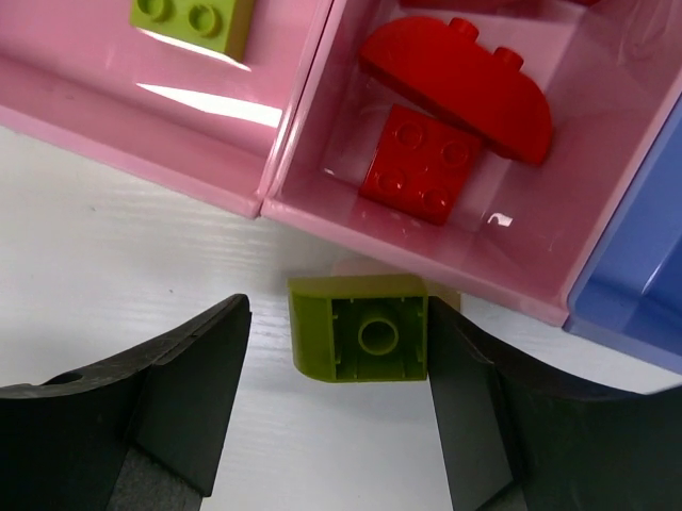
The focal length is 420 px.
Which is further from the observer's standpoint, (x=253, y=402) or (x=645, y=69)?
(x=253, y=402)

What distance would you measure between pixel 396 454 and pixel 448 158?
0.452 ft

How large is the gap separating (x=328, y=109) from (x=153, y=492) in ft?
0.336

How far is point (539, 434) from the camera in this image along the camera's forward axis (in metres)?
0.057

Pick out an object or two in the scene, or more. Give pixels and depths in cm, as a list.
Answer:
- lime green lego [362, 341]: 13.2 cm

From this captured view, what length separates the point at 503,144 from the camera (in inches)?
4.90

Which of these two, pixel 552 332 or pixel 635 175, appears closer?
pixel 635 175

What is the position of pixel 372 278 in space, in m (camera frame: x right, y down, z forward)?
(0.008, 0.009, 0.143)

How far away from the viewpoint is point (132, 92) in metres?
0.154

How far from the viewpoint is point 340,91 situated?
0.436 feet

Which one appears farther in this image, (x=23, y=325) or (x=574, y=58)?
(x=23, y=325)

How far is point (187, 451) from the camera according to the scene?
0.096 meters

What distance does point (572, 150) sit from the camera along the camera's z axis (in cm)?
11.5

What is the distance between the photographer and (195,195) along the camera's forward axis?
0.294 feet

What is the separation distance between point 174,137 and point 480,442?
0.117 m

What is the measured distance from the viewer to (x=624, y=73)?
0.341ft

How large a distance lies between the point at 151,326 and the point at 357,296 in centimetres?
10.3

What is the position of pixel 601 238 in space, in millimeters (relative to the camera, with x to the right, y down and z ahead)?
(57, -3, 94)
